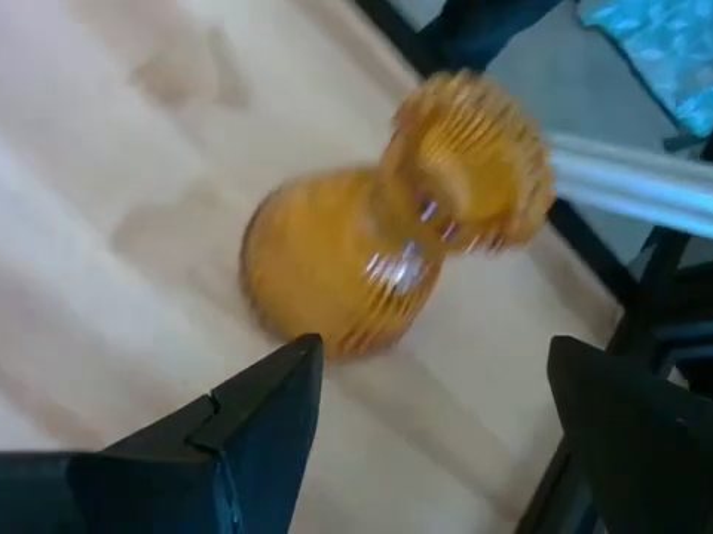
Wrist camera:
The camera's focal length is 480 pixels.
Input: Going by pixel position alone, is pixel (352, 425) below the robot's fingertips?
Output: Yes.
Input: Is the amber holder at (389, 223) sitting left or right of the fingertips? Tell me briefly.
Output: Left, that's it.
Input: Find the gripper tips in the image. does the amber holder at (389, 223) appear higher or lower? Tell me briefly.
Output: The amber holder at (389, 223) is higher in the image.
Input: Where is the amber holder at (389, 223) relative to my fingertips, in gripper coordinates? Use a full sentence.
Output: It's 0.5 inches to the left, 1.0 inches up and 0.8 inches forward in the gripper's frame.
